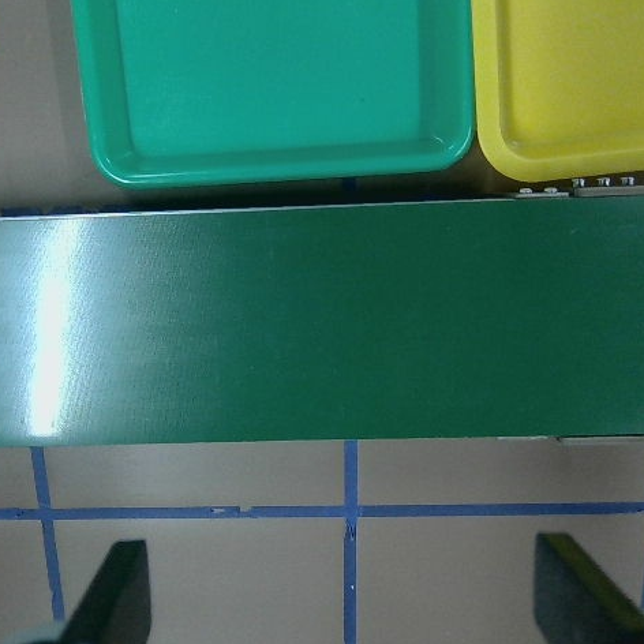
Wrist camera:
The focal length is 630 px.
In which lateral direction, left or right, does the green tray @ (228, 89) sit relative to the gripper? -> Left.
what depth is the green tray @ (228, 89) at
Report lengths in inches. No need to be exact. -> About 17 inches.
